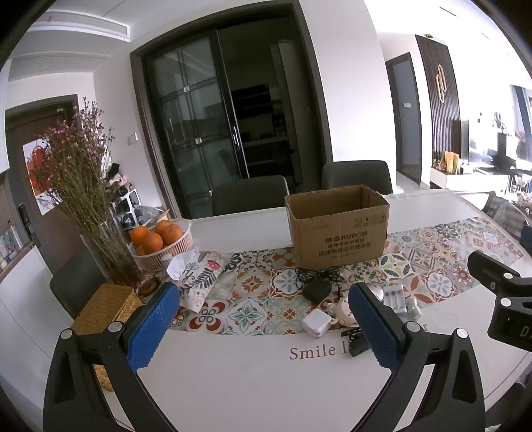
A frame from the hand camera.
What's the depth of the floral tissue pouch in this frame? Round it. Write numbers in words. Forty-seven centimetres.
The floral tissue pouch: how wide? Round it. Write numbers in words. Eight centimetres.
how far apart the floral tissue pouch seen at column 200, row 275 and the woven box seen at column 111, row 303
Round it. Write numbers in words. Twenty-four centimetres.
